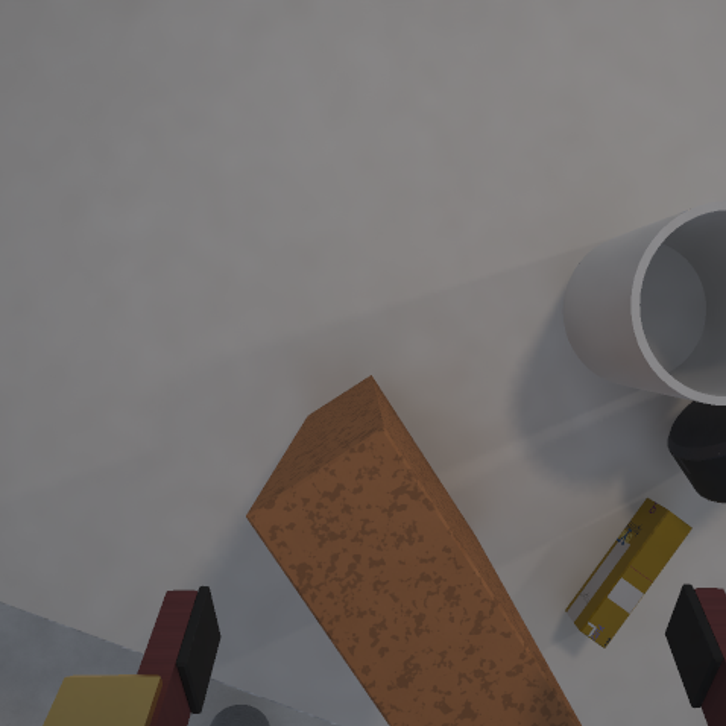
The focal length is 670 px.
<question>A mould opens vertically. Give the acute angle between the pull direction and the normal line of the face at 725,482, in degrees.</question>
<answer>59</answer>
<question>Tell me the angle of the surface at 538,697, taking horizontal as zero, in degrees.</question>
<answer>0</answer>
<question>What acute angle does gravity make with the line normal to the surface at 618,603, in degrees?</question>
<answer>0</answer>
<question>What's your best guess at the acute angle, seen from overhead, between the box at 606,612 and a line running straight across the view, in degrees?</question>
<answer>53</answer>
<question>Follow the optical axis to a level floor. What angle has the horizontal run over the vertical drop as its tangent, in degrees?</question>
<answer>3</answer>
